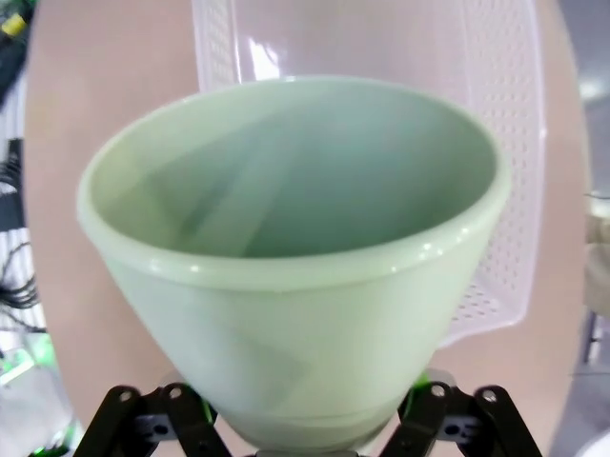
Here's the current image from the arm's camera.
**Pixel 300,201 is how far from the camera in metres? No need to be exact.**
approx. 0.12 m

**please estimate depth for pixel 436,168
Give it in metres. No need to be exact.**
approx. 0.09 m

**Which of pixel 128,180 and pixel 461,355 is the camera farther from?**
pixel 461,355

